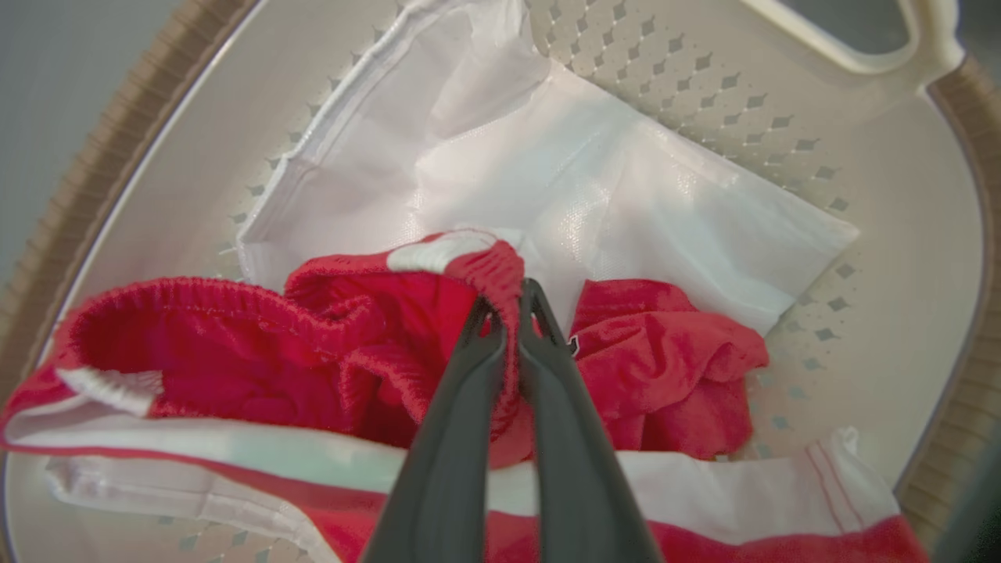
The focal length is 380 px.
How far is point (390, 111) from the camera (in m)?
0.213
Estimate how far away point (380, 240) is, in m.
0.236
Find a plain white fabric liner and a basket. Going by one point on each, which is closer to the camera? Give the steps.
Plain white fabric liner: pixel (464, 135), depth ~ 23.5 cm
Basket: pixel (863, 126), depth ~ 12.7 cm
Depths: 12.7 < 23.5
Closer: basket
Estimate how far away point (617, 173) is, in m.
0.211
